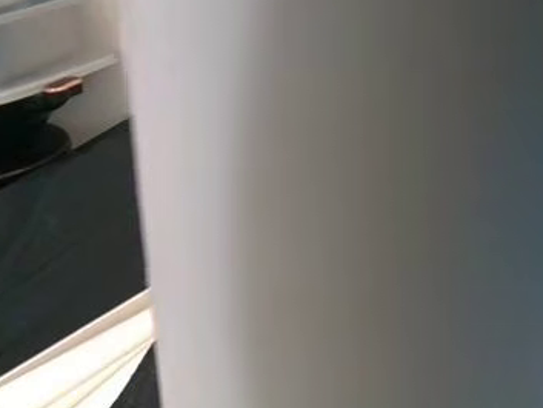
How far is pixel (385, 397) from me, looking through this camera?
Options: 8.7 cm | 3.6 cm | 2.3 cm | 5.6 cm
5.6 cm
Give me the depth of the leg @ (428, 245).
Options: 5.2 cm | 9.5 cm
5.2 cm
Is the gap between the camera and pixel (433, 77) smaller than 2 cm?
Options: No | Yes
No
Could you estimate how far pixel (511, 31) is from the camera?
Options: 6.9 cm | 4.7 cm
4.7 cm
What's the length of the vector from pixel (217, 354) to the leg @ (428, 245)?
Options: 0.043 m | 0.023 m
0.023 m
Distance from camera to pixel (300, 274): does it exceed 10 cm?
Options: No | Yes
No
